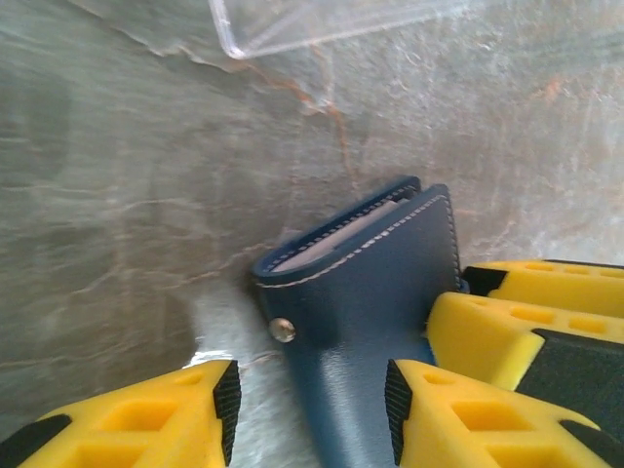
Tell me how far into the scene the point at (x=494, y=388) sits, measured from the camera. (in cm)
7.3

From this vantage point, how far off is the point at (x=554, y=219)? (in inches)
9.4

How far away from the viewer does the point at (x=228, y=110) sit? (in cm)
9.0

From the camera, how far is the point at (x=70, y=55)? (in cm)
6.9

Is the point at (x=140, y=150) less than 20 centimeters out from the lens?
Yes.

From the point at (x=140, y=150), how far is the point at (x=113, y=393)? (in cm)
4.8

